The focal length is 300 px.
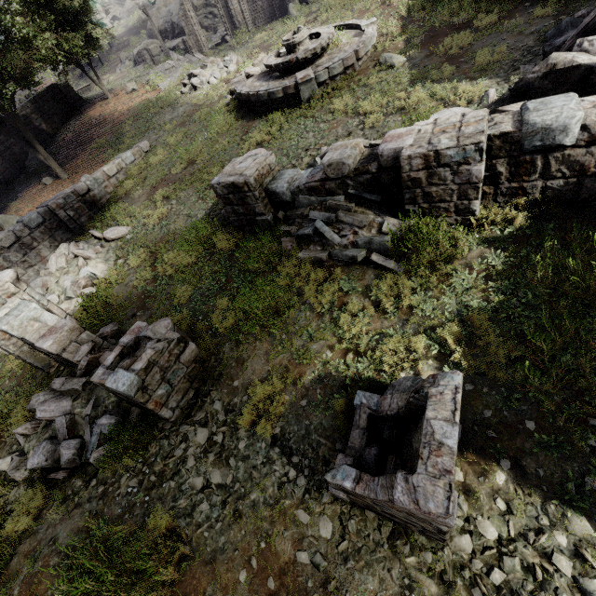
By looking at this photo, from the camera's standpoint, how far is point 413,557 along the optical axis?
3.63m

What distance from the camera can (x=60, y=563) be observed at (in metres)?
4.37

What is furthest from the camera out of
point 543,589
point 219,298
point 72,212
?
point 72,212

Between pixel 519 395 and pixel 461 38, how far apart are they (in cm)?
1081

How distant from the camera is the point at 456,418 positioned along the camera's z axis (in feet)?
8.80

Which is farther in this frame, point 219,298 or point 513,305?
point 219,298

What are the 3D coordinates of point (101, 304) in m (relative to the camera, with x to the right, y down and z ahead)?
(-5.94, 0.18, 8.99)

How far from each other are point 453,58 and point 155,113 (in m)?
16.7

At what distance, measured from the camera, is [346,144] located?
631 centimetres

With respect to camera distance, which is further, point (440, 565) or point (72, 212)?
point (72, 212)

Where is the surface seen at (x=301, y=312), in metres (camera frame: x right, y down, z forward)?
(0.07, 0.30, 6.15)

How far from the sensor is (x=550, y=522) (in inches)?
132

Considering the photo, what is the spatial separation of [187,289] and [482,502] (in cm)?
729

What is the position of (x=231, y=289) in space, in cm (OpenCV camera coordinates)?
(-160, -21, 718)

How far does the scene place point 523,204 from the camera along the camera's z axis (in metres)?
5.39

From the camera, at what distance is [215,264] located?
26.1 feet

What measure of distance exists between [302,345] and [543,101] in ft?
18.5

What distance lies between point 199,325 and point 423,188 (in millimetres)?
5396

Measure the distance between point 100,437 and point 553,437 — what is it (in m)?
7.27

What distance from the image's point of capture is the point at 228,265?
26.0 feet

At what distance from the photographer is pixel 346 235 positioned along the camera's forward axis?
21.2 ft

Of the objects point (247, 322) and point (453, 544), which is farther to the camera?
point (247, 322)

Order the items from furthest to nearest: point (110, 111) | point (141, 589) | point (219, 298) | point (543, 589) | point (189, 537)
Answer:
point (110, 111)
point (219, 298)
point (189, 537)
point (141, 589)
point (543, 589)
